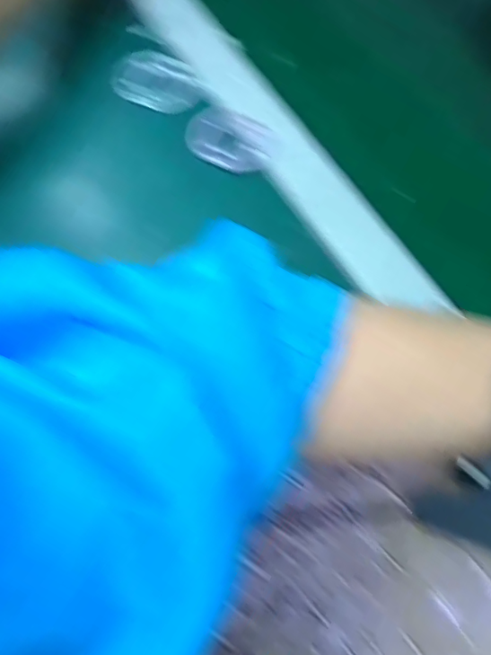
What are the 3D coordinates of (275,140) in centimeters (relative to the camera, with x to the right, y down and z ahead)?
(2.4, -14.8, 39.8)

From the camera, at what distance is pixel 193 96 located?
1.394 ft

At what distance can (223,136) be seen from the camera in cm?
39.8

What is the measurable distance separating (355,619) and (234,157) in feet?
1.00

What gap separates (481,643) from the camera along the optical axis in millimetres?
279

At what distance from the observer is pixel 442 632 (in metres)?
0.28

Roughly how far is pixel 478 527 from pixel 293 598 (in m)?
0.11

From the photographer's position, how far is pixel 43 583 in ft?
0.49

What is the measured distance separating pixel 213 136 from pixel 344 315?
247 mm

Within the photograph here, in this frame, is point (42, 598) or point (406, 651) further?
point (406, 651)

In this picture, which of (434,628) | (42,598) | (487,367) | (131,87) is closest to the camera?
(42,598)

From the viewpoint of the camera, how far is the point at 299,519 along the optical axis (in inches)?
11.63

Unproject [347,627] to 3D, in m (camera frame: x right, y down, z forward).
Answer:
(0.054, 0.150, 0.286)

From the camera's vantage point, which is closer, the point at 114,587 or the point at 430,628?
the point at 114,587

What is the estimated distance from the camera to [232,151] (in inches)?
15.53

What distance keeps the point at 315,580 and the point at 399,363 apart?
0.15m

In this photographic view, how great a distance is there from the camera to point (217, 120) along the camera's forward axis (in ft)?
1.32

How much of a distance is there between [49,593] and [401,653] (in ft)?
0.67

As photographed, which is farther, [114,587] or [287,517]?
[287,517]

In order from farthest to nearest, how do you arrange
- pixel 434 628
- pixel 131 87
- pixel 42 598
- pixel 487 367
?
pixel 131 87, pixel 434 628, pixel 487 367, pixel 42 598

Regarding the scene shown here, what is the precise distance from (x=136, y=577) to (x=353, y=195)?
0.30 meters

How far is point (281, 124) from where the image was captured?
401mm

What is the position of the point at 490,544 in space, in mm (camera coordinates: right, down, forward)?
(105, 91, 226)
